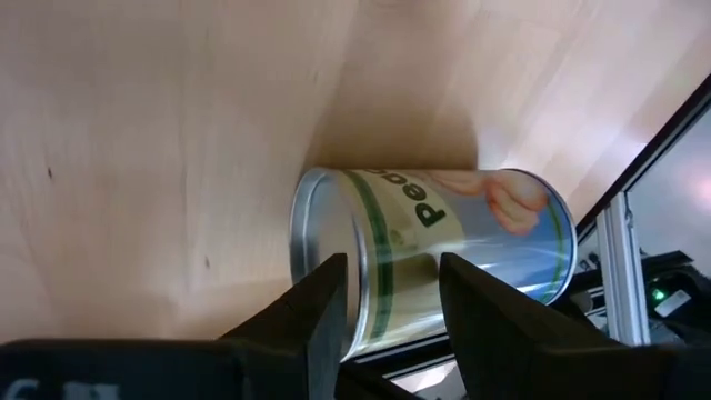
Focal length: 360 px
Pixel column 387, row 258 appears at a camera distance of 106 millimetres.
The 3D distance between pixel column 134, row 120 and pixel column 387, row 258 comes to 84 millimetres.
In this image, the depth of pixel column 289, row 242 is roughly 156 millimetres.
